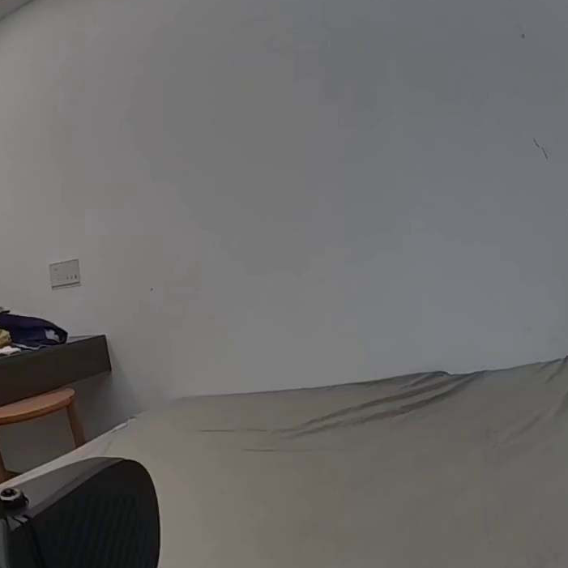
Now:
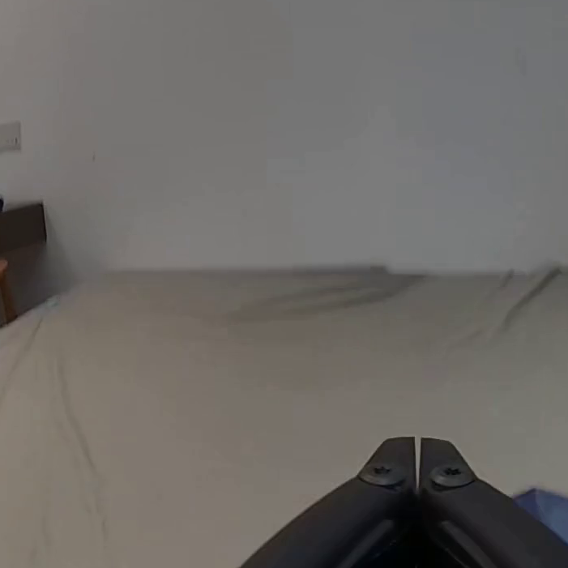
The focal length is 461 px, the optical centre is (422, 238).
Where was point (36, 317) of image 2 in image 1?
[104, 440]
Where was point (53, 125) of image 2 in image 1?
[110, 263]
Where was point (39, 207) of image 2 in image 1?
[102, 339]
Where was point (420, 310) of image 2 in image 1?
[479, 405]
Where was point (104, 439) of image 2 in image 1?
[173, 543]
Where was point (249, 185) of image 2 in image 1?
[301, 307]
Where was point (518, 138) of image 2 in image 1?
[551, 224]
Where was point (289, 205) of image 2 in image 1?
[342, 321]
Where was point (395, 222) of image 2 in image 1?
[446, 325]
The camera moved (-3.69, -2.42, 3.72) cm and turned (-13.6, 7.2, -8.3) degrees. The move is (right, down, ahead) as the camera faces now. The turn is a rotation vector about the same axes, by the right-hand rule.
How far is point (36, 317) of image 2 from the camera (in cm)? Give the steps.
Match in image 1: (104, 440)
Lens distortion: too large to triangulate
Estimated depth ≈ 88.6 cm
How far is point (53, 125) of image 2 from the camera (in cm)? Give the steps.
Match in image 1: (110, 263)
Lens distortion: too large to triangulate
Estimated depth ≈ 120.4 cm
